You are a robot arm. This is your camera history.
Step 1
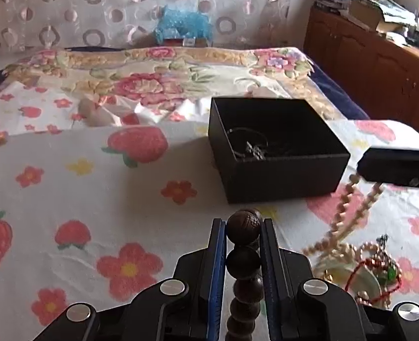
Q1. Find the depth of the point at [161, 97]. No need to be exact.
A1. 106 centimeters.

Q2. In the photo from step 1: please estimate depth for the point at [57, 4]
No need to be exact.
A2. 164 centimeters.

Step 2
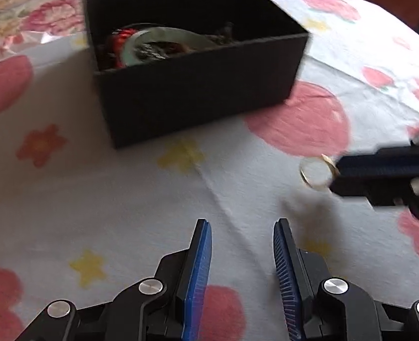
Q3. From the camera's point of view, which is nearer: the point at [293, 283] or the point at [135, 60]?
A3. The point at [293, 283].

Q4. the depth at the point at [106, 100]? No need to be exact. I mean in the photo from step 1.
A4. 94 centimeters.

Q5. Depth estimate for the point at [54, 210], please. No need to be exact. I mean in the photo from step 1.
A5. 28 centimeters.

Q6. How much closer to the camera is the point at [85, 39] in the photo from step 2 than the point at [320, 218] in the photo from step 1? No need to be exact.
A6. 6 centimeters.

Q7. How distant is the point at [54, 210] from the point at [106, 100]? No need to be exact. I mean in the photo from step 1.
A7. 74 centimeters.

